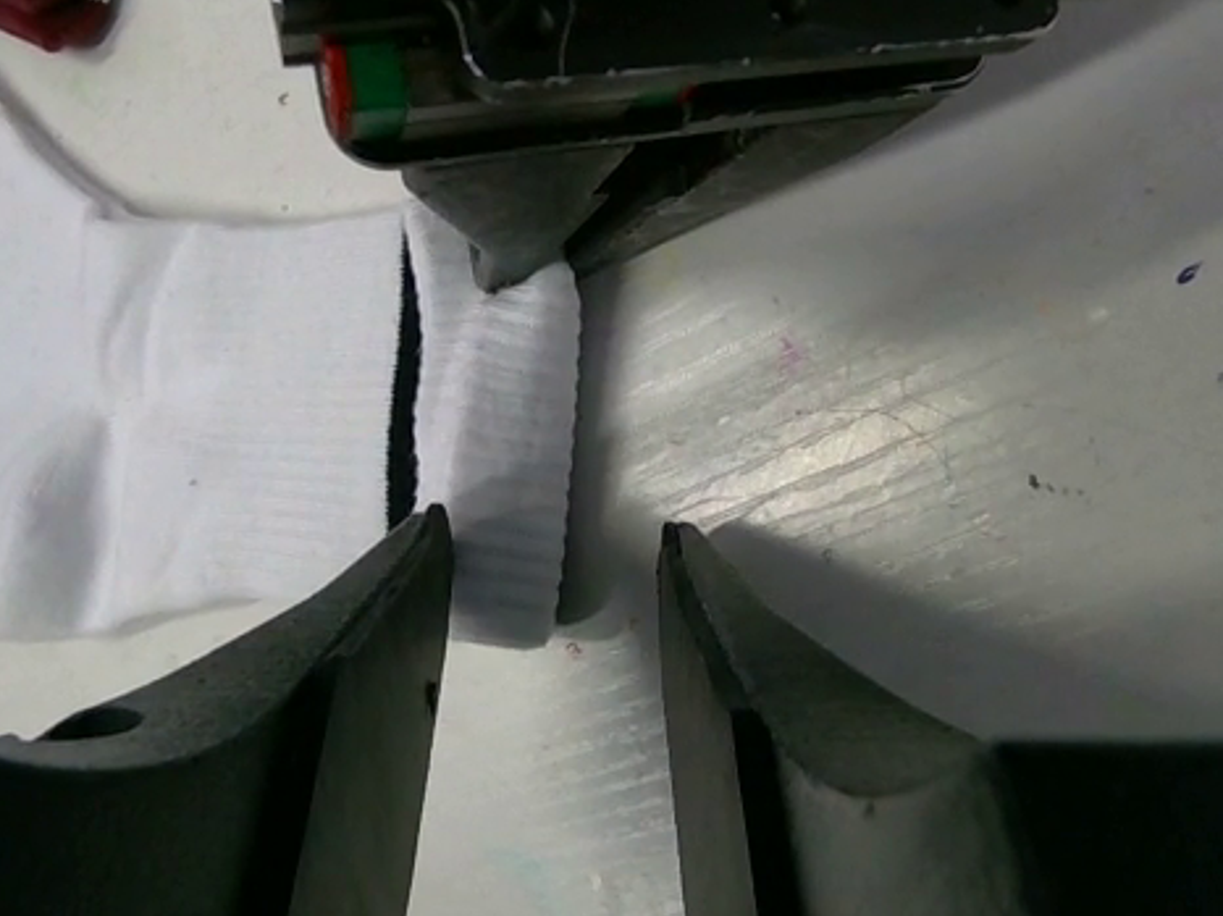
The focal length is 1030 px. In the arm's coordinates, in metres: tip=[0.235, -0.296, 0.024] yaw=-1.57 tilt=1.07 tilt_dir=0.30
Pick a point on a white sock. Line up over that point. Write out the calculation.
White sock: at (103, 413)
Spot straight below the gripper: (605, 541)
Error right in the picture ≈ -0.130 m
Error up in the picture ≈ 0.026 m
Picture right, in the arm's axes = (cos(yaw), sin(yaw)) = (cos(-1.57), sin(-1.57)) = (0.001, -1.000)
Picture up, in the arm's axes = (-sin(yaw), cos(yaw)) = (1.000, 0.001)
Move = error right × picture right + error up × picture up = -0.130 × (0.001, -1.000) + 0.026 × (1.000, 0.001) = (0.026, 0.130) m
New position = tip + move = (0.235, -0.296) + (0.026, 0.130) = (0.261, -0.166) m
Length of the move = √(0.026² + 0.130²) = 0.133 m
Lined up to begin with (within 0.02 m)? 0.133 ≥ 0.02, so no
